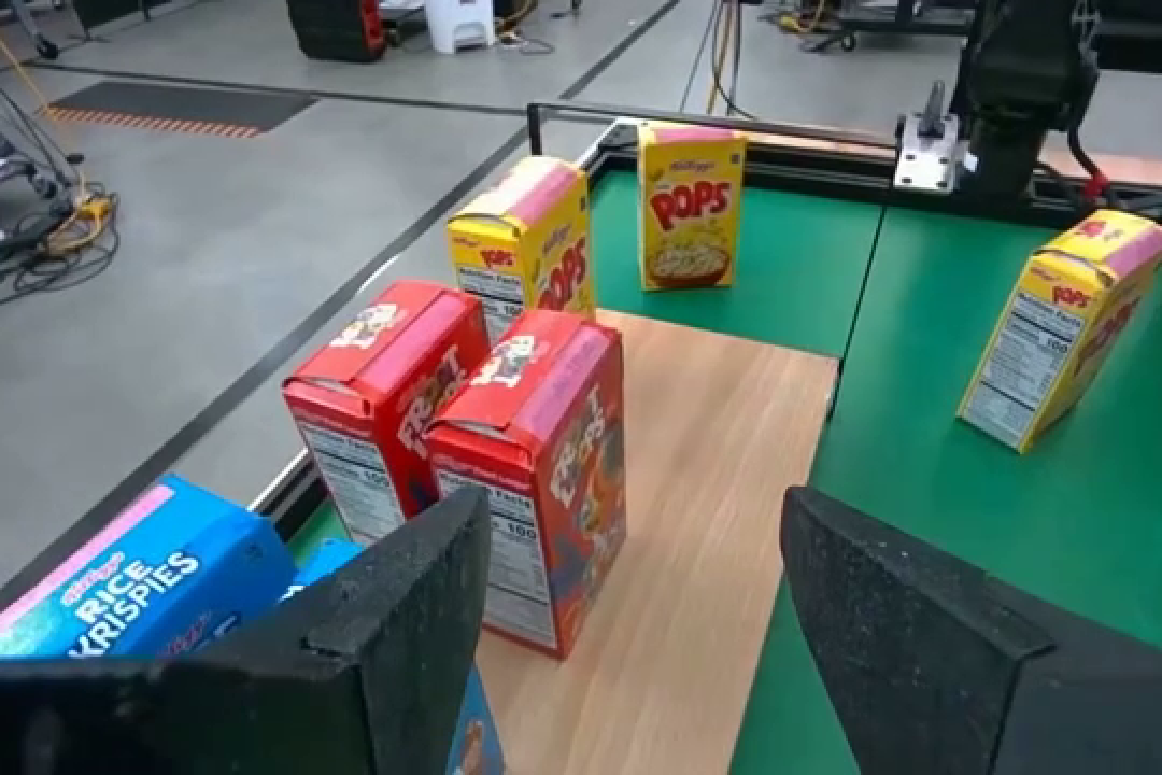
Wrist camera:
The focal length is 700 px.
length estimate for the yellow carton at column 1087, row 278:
137 mm.
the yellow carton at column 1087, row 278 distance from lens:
341 mm.
